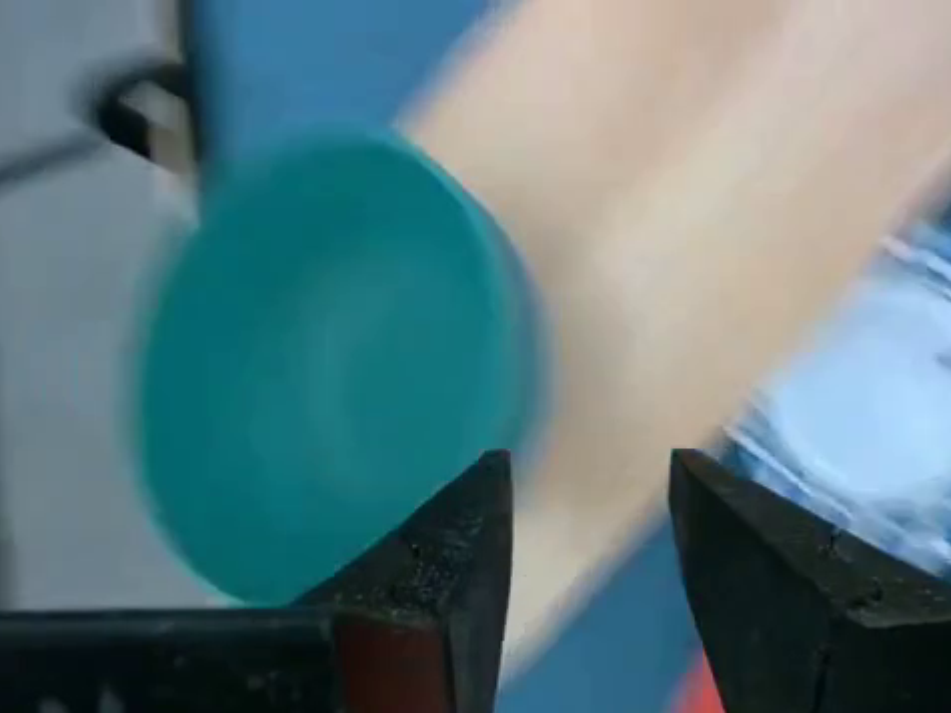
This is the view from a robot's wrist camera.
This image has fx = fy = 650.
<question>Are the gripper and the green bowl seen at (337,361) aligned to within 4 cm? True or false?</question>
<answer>False</answer>
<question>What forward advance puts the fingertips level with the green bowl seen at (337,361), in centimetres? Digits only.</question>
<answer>16.3</answer>
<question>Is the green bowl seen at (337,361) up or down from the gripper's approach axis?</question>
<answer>down</answer>
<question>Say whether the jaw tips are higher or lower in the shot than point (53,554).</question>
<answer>Higher</answer>
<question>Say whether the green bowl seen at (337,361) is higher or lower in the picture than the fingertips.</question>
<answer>Higher</answer>
